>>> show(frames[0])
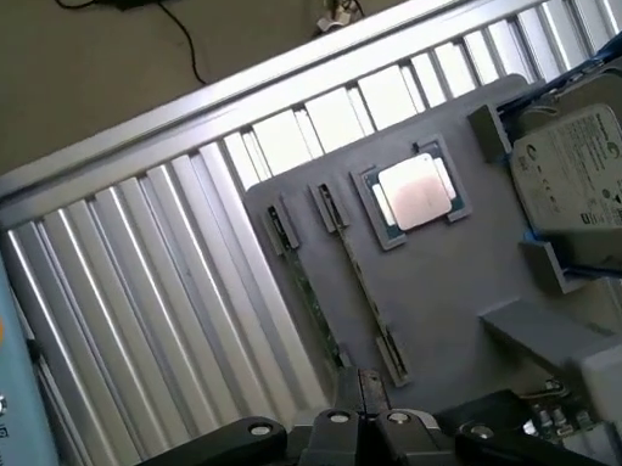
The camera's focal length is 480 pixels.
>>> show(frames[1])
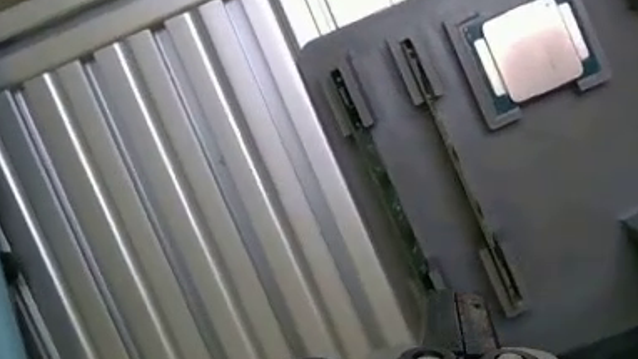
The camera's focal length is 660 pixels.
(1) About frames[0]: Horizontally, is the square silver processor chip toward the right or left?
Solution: right
